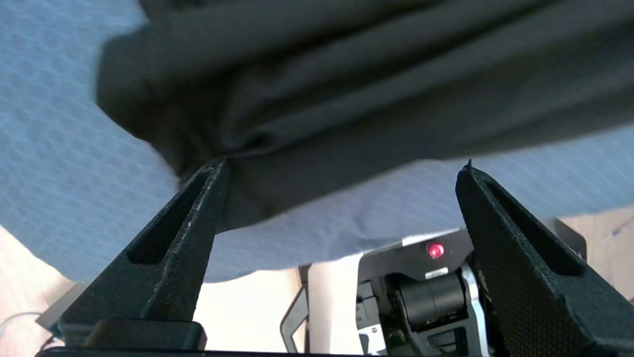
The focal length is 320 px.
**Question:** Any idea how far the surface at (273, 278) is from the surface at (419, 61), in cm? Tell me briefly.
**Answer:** A string stretched from the surface at (273, 278) to the surface at (419, 61) would measure 76.0 centimeters.

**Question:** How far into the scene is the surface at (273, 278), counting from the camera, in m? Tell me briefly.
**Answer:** The z-distance from the camera to the surface at (273, 278) is 0.809 meters.

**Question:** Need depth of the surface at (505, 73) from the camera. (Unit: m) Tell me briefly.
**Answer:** In camera coordinates, the surface at (505, 73) has a depth of 0.126 meters.

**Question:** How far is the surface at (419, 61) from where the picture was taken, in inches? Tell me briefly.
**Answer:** Seen from the camera, the surface at (419, 61) lies at a depth of 4.8 inches.

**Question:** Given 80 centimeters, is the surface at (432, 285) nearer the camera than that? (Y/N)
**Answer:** Y

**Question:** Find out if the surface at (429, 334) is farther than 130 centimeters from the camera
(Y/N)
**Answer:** N

